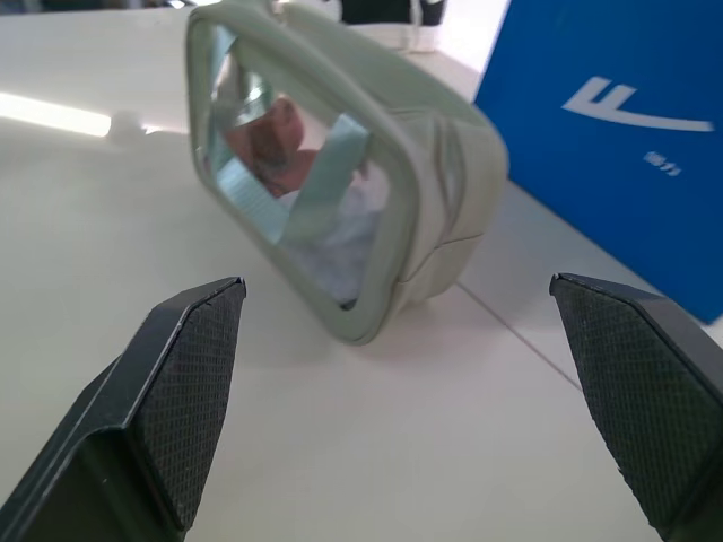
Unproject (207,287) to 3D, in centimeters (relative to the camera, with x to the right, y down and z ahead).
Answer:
(-3.1, 0.4, 9.4)

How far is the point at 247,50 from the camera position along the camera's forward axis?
0.263 metres

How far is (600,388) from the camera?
0.268 ft

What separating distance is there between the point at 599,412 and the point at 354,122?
170mm

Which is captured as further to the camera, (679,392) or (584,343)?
(584,343)

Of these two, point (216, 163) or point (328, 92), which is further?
point (216, 163)

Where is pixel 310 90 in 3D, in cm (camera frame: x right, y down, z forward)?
(-2.4, -9.3, 23.4)

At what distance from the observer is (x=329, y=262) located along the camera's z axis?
27.8cm

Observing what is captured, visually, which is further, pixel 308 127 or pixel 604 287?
pixel 308 127

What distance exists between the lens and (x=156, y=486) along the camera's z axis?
0.060m

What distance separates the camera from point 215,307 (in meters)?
0.083

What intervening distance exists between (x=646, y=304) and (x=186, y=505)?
0.080 metres

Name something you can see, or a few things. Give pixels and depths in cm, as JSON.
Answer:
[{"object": "pouch", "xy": [339, 168], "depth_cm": 22.9}]

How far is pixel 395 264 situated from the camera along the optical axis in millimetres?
237

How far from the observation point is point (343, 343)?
29.8 centimetres

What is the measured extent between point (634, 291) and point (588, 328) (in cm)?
1.1

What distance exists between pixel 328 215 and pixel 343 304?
6.1 cm

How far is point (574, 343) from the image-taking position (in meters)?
0.094
